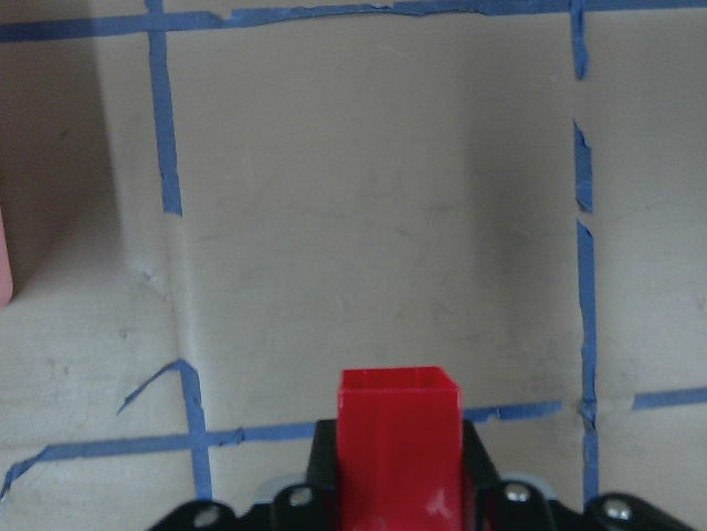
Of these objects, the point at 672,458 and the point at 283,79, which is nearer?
the point at 283,79

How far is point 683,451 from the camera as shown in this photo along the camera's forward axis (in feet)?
1.055

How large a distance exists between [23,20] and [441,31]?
228mm

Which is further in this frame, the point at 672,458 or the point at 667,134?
the point at 672,458

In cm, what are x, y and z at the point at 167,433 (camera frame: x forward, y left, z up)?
(30.2, 11.1, -9.8)

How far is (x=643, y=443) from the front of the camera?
0.319 meters

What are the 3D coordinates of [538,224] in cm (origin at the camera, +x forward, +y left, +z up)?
(30.2, -10.7, 2.4)

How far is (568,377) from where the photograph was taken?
0.312m

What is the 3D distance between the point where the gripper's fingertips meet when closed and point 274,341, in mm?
152

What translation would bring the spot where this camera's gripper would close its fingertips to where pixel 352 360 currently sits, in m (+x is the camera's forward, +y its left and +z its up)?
(0.143, 0.013, 0.002)

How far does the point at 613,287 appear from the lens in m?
0.308

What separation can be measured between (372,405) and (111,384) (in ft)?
0.730

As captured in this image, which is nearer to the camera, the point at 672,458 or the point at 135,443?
the point at 135,443

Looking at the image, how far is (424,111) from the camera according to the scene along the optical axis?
29.2 centimetres

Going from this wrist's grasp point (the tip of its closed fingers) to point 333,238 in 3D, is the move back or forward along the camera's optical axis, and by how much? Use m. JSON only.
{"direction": "forward", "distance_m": 0.135}

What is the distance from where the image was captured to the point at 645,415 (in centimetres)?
31.8

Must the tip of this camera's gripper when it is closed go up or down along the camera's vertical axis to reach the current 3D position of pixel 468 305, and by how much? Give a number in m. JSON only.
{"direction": "up", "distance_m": 0.034}

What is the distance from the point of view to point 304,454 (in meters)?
0.308

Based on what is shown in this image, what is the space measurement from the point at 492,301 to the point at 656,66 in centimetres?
16.6

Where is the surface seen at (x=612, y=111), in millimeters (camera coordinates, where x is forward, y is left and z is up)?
(298, -149, 90)

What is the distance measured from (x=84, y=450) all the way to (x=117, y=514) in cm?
4.4

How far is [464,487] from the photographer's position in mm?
133

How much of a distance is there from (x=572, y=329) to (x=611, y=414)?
0.060 m

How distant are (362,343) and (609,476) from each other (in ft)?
0.582

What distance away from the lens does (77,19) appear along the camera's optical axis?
27.7 cm
